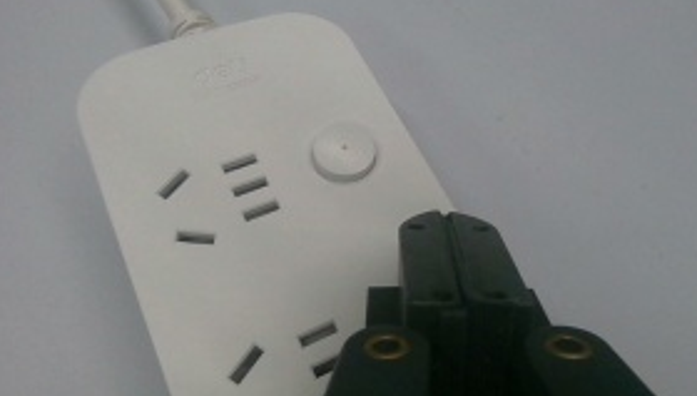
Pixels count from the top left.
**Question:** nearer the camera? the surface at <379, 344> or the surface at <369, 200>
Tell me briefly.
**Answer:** The surface at <379, 344> is the nearer one.

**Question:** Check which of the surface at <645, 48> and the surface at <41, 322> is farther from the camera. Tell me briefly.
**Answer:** The surface at <645, 48> is more distant.

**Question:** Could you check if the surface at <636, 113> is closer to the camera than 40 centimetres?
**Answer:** Yes

